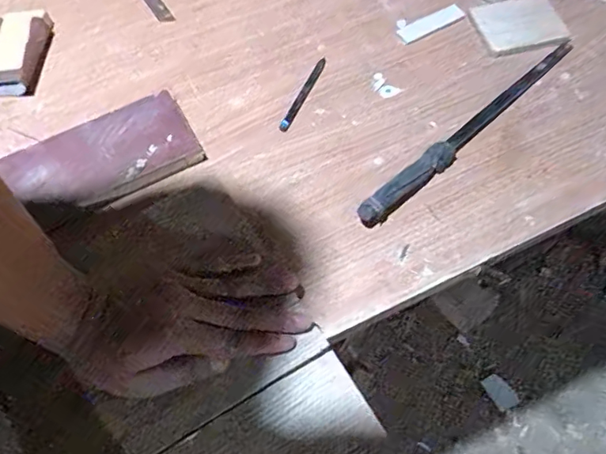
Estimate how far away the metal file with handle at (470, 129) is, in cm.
49.4
